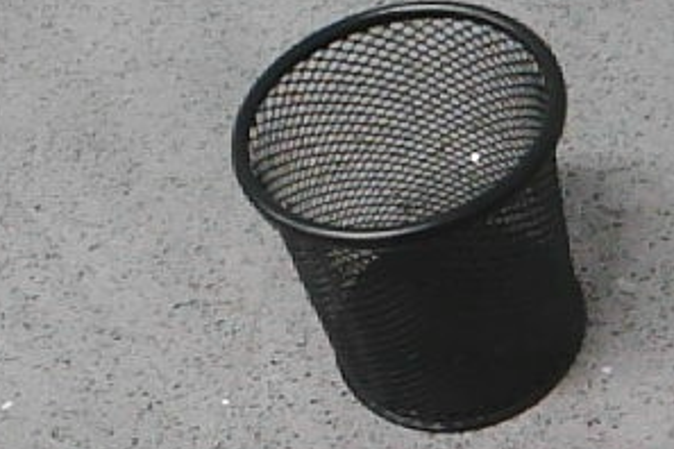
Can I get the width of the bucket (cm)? 7.7
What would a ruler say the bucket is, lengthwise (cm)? 12.6
